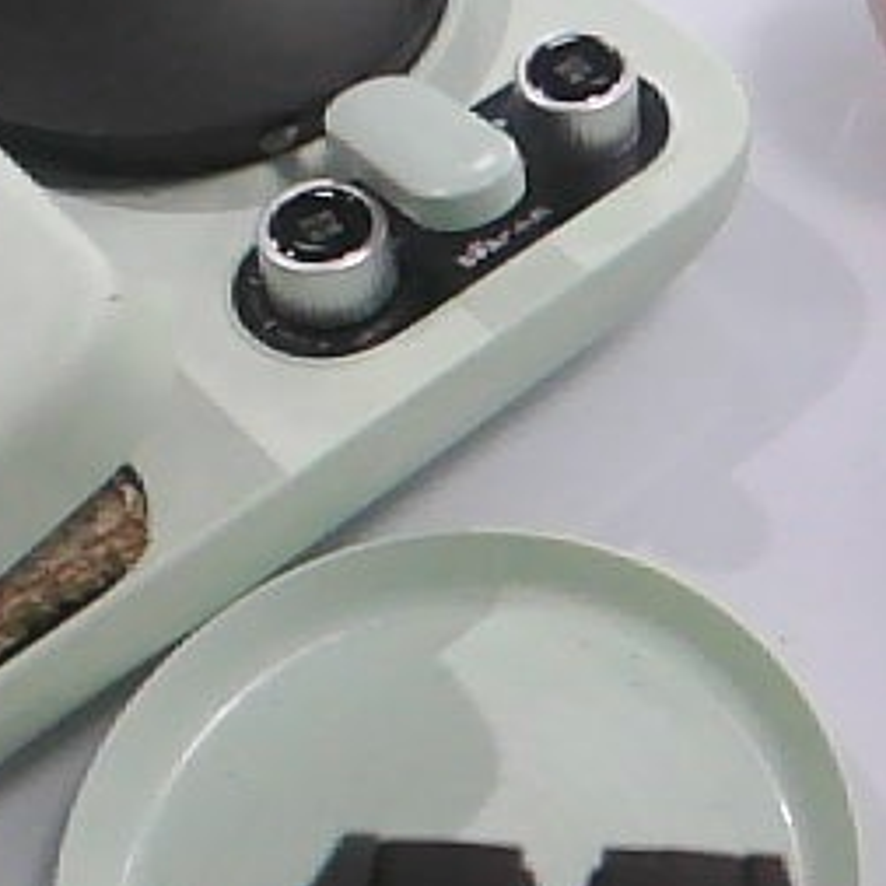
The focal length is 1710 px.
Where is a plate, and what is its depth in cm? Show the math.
Position in the image: (537, 695)
Edges: (64, 846), (822, 727)
Size in pixels = sqrt((822 - 64)**2 + (846 - 727)**2) = 767 px
Actual size ~ 18.0 cm
Depth = focal length * actual size / size in pixels = 1710 * 18.0 / 767 = 40.1 cm
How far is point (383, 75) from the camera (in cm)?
46.7
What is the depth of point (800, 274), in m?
0.516
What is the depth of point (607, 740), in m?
0.424
